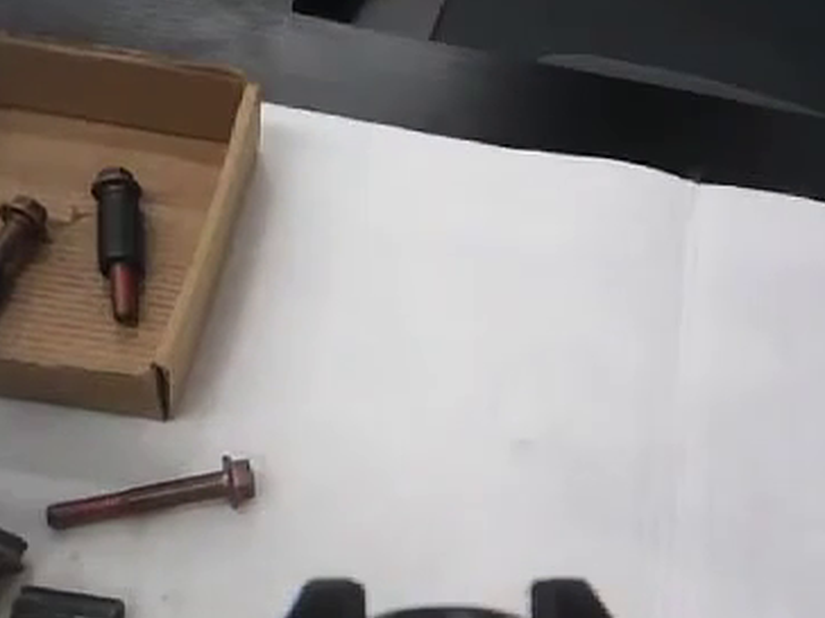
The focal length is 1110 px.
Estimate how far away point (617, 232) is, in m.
0.51
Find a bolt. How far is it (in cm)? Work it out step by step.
Position in the image: (232, 483)
Edges: (63, 529), (253, 476)
Size in the image = √((253 - 63)² + (529 - 476)²) = 197 px
True size ≈ 7.2 cm
Depth = focal length · true size / size in the image = 1110 · 7.2 / 197 = 40.6 cm
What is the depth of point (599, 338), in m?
0.48
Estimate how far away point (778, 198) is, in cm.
52.9
